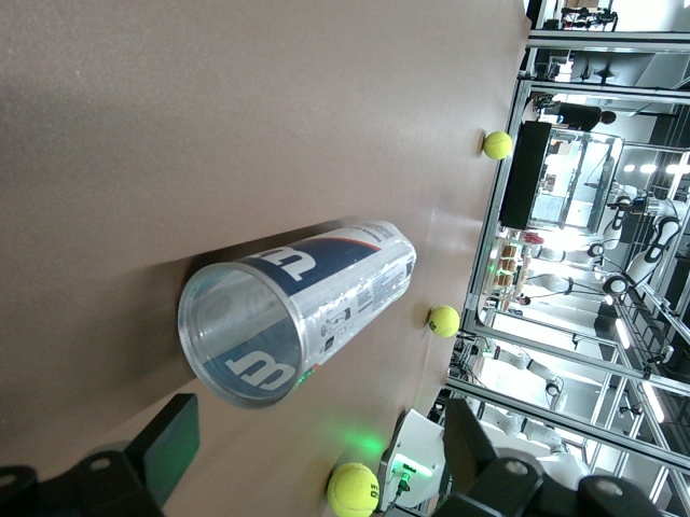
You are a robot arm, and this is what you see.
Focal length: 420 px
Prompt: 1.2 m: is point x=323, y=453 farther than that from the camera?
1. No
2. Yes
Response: 1

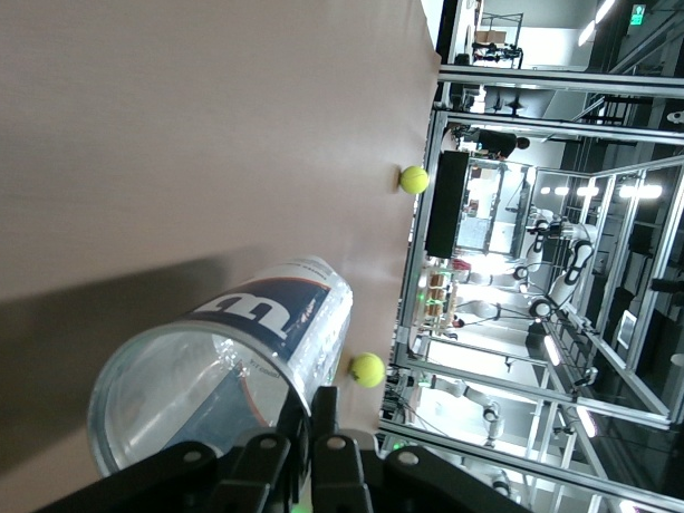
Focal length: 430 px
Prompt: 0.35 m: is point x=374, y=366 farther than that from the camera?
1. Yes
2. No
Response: 1

